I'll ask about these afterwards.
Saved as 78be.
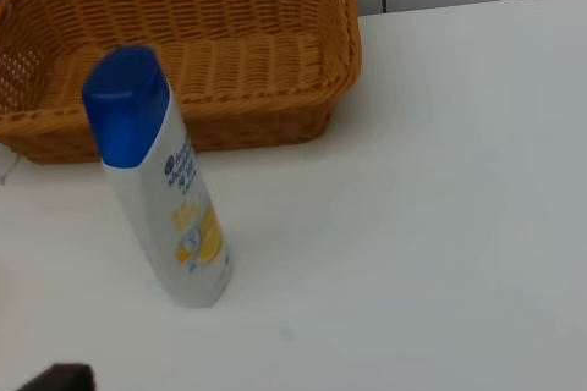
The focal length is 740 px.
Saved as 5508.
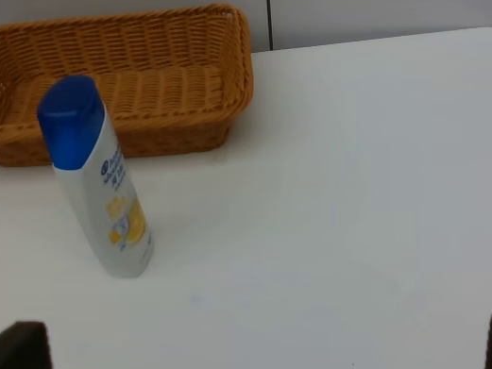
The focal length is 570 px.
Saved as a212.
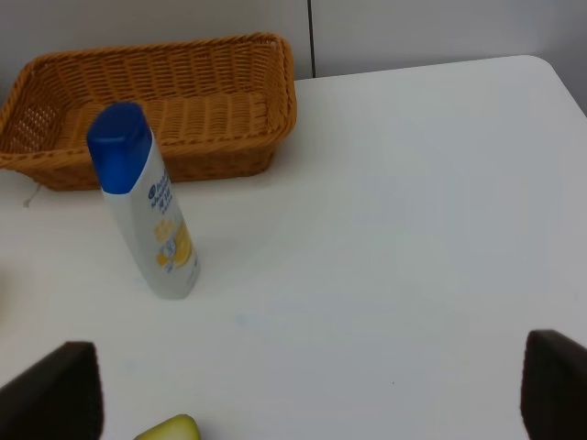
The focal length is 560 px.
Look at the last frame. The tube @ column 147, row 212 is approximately 45 millimetres in width.
